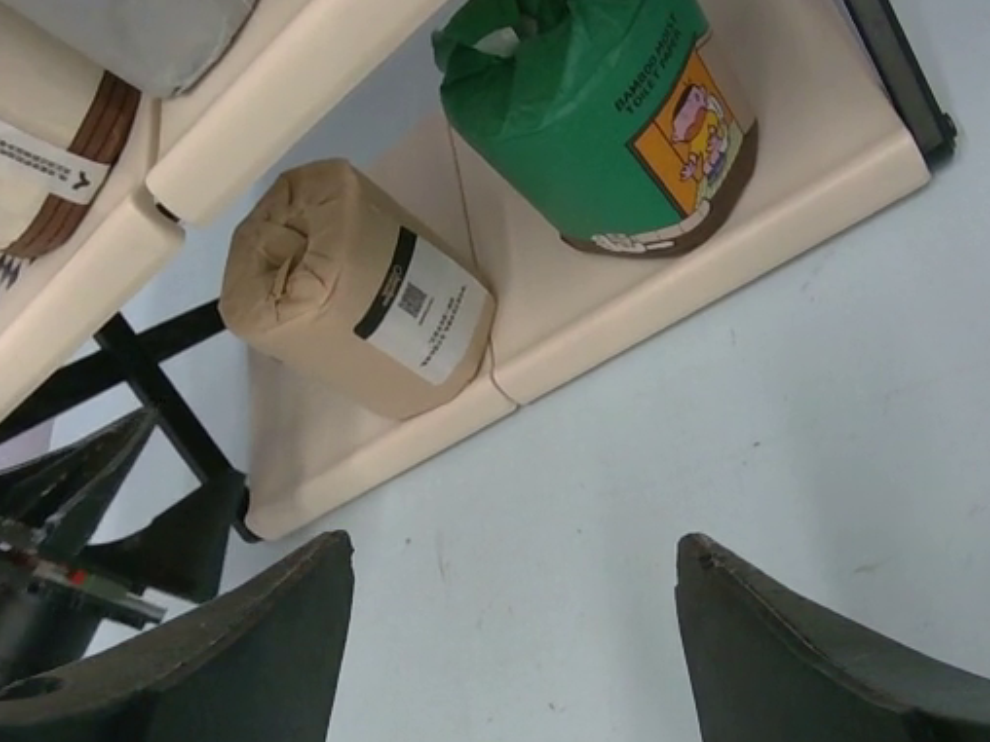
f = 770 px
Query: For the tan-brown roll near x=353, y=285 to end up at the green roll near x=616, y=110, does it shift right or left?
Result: right
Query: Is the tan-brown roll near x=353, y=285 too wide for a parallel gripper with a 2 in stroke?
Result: yes
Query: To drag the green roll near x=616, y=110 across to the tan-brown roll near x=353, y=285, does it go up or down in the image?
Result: down
